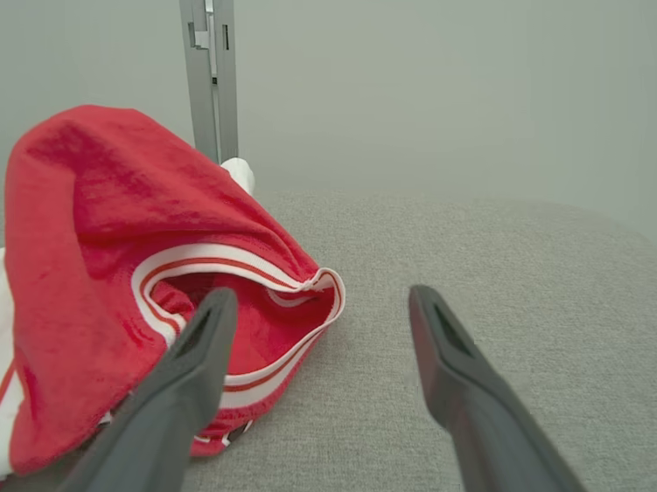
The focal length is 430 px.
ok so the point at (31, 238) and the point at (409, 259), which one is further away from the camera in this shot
The point at (409, 259).

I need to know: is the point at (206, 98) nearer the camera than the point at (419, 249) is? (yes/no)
No.

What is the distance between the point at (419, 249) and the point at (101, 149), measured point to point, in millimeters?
~257 mm.

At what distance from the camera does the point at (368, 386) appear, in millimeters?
~235 mm.

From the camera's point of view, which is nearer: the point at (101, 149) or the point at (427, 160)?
The point at (101, 149).

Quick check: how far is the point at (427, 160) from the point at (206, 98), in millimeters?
~392 mm.

